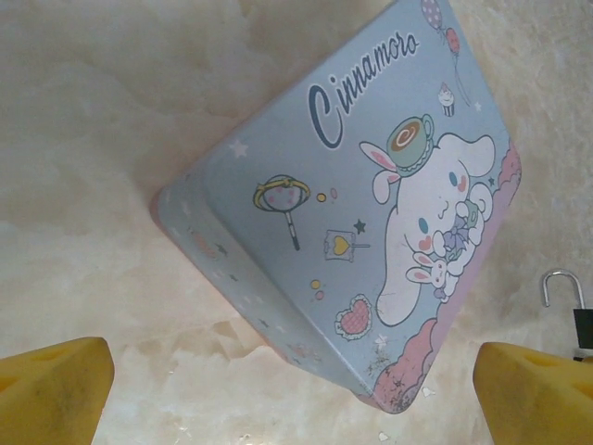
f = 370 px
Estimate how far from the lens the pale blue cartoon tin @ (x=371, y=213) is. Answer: 145 millimetres
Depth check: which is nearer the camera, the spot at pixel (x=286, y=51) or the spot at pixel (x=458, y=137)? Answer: The spot at pixel (x=458, y=137)
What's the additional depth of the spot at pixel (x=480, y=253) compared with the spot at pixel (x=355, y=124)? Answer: 44 millimetres
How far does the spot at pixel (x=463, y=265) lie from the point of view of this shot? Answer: 178 millimetres
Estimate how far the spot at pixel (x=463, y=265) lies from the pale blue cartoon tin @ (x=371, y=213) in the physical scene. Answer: 67 millimetres
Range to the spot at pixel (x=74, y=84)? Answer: 156 millimetres
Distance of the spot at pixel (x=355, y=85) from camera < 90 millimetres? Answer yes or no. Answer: No
